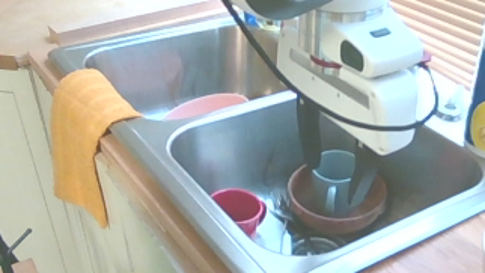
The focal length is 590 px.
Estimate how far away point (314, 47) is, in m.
0.560
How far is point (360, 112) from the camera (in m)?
0.571
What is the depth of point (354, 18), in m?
0.530
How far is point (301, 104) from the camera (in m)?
0.679
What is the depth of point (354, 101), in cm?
57.4
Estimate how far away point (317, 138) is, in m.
0.698
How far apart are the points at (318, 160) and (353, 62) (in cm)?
20.5
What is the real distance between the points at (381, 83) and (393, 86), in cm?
1.2
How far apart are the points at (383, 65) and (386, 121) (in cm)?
5.1
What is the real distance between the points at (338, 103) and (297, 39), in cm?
8.7
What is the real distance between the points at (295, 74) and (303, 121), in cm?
5.9
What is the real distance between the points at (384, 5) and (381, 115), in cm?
10.3
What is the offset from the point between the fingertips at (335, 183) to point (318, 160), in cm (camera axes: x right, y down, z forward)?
-1.8, -2.8, 2.4
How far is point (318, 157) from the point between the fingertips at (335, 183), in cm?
4.2
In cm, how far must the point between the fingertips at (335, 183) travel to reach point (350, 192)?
4.8
